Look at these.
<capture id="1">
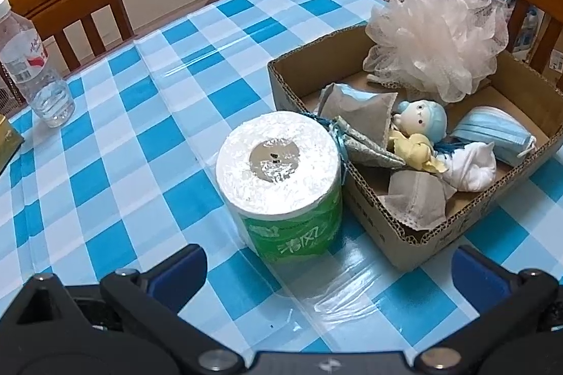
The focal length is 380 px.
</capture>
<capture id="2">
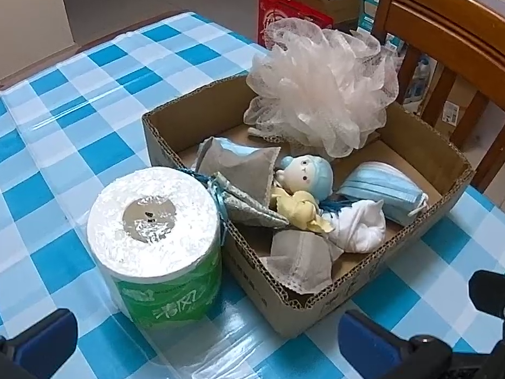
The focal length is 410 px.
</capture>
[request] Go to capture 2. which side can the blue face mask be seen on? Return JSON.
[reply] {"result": "right"}
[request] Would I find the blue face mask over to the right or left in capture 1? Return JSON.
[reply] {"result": "right"}
